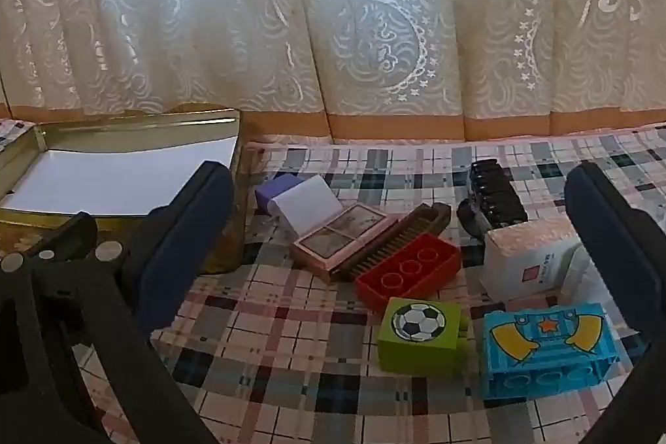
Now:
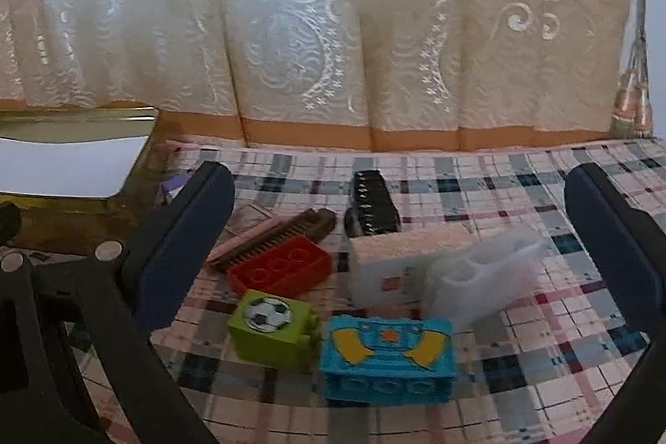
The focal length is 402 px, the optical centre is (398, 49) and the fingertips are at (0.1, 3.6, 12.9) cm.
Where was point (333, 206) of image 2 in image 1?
[444, 200]
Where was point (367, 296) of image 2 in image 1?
[510, 289]
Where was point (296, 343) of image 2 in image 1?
[455, 348]
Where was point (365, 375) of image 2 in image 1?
[530, 369]
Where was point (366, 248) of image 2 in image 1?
[508, 240]
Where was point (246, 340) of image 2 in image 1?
[397, 352]
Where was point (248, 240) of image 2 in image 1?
[367, 243]
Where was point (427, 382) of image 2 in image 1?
[588, 367]
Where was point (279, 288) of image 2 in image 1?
[416, 291]
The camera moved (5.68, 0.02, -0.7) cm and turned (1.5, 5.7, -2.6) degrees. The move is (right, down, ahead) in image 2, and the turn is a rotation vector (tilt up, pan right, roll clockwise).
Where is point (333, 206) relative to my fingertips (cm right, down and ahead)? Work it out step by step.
In image 1: (444, 200)
Lens distortion: too large to triangulate
Depth: about 33.3 cm
Right of the camera: about -5.8 cm
Down from the camera: about 13.9 cm
From the fingertips = (right, down, depth) - fingertips = (-5.8, 13.9, 33.3) - (0.1, 3.6, 12.9) = (-5.9, 10.3, 20.4) cm
Between the fingers? no
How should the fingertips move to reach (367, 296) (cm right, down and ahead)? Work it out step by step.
In image 1: (510, 289)
Lens distortion: too large to triangulate
Depth: about 21.0 cm
Right of the camera: about -1.9 cm
Down from the camera: about 15.0 cm
From the fingertips = (right, down, depth) - fingertips = (-1.9, 15.0, 21.0) - (0.1, 3.6, 12.9) = (-2.0, 11.4, 8.1) cm
Between the fingers? no
